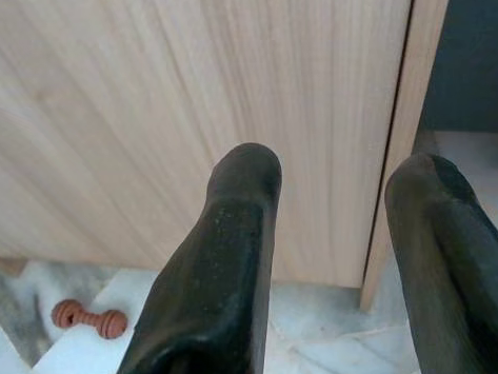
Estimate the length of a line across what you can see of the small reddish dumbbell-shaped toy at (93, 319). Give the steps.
Physical span ≈ 11.0 cm
Edge pixels: (53, 310), (126, 327)
Span in the image = √((126 − 53)² + (327 − 310)²) = 75 px
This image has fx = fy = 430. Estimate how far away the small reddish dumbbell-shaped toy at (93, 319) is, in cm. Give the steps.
Depth = focal length × physical span ÷ span in the image = 430 × 11.0 ÷ 75 = 63.1 cm
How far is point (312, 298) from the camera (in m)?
0.634
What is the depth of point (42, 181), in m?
0.402
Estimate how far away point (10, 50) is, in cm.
26.4
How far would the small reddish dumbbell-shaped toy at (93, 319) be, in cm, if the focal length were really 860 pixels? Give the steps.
Depth = focal length × physical span ÷ span in the image = 860 × 11.0 ÷ 75 = 126.1 cm
